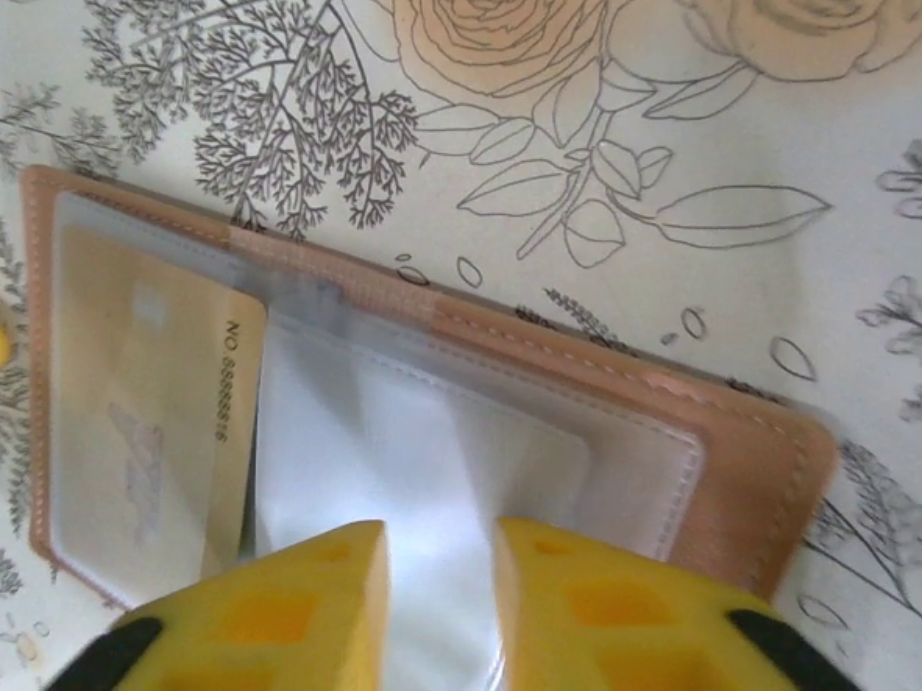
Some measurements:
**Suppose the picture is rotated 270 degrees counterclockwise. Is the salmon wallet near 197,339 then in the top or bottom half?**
top

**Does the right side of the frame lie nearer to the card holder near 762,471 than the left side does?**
yes

